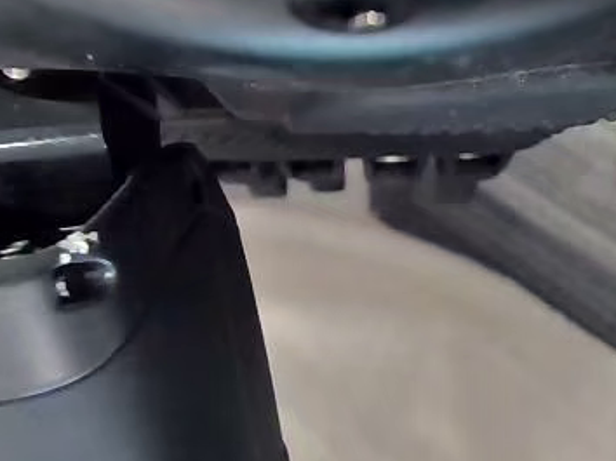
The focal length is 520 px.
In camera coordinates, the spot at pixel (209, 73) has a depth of 5.3 centimetres.
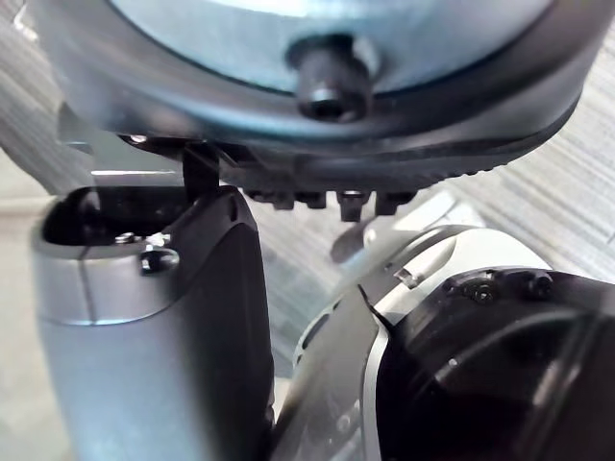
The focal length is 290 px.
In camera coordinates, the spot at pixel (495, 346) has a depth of 7.6 centimetres.
